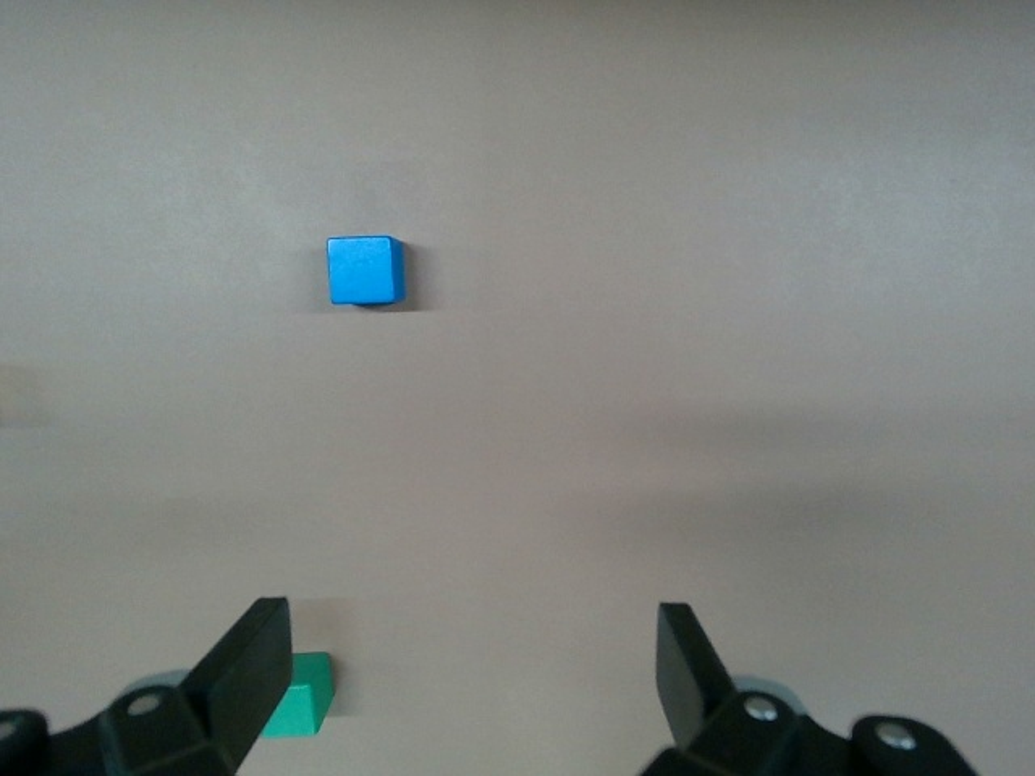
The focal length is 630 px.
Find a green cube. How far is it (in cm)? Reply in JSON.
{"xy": [303, 707], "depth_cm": 51.9}
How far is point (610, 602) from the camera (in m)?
0.565
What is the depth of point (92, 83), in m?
0.489
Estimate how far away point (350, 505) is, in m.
0.547
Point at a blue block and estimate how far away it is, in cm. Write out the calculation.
Position in the image: (364, 265)
Endpoints: (329, 270), (403, 270)
Span in the image = 403 − 329 = 74 px
Real span ≈ 5.4 cm
Distance = focal length × real span ÷ span in the image = 630 × 5.4 ÷ 74 = 46.0 cm
